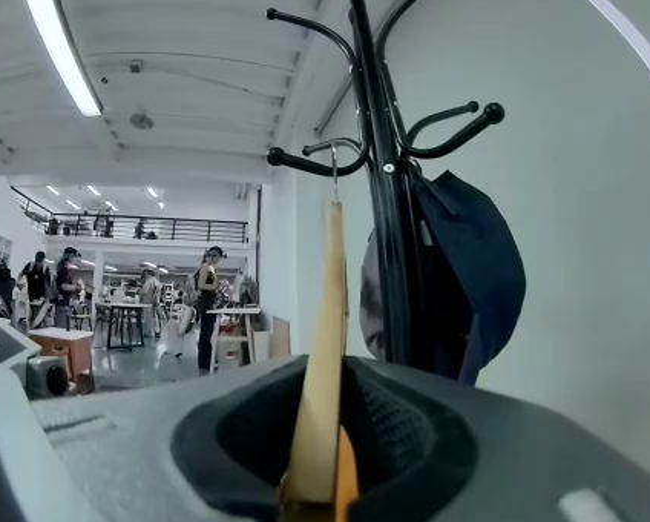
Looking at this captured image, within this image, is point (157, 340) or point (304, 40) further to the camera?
point (157, 340)

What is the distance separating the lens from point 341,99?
147.0 cm

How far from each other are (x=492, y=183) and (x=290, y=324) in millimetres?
1653

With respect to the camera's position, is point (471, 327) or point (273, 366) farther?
point (471, 327)

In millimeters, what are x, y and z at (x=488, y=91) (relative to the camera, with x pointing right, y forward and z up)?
(484, 492, 492)

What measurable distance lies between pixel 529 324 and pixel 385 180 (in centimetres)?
53.5

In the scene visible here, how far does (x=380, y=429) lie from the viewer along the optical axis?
7.7 centimetres

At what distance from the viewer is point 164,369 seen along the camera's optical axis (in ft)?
8.164

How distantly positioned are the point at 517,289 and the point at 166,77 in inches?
96.47

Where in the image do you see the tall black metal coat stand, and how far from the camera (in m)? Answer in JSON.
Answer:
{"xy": [374, 126], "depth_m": 0.244}

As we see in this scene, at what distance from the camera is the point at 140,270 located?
11.418ft

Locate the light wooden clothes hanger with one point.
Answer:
(325,356)

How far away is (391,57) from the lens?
0.900 meters

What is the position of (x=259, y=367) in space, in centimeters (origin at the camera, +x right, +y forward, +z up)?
(-2.8, 9.6, -4.7)

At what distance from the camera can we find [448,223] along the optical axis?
0.631ft

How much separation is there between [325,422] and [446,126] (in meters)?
0.881

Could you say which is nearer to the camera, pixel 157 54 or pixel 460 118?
pixel 460 118

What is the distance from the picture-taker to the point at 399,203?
22.3cm

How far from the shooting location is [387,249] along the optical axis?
9.18 inches
